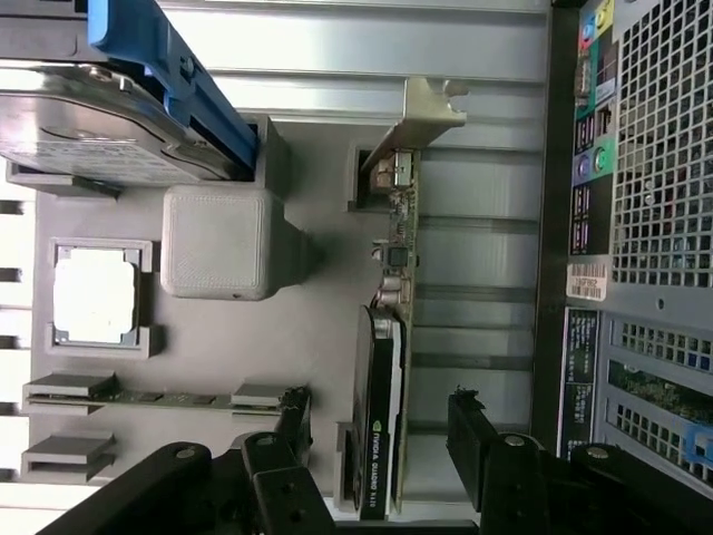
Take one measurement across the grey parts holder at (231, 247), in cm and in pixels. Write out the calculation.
Real size ≈ 2.8 cm
Edge pixels: (234, 299), (238, 185)
Size in the image = √((238 − 234)² + (299 − 185)²) = 114 px
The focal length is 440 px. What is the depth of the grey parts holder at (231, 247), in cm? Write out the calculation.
Depth = focal length × real size ÷ size in the image = 440 × 2.8 ÷ 114 = 10.8 cm
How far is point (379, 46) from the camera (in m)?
0.252
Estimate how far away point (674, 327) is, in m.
0.158
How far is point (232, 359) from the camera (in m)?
0.250
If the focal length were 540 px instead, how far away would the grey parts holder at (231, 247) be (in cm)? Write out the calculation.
Depth = focal length × real size ÷ size in the image = 540 × 2.8 ÷ 114 = 13.3 cm
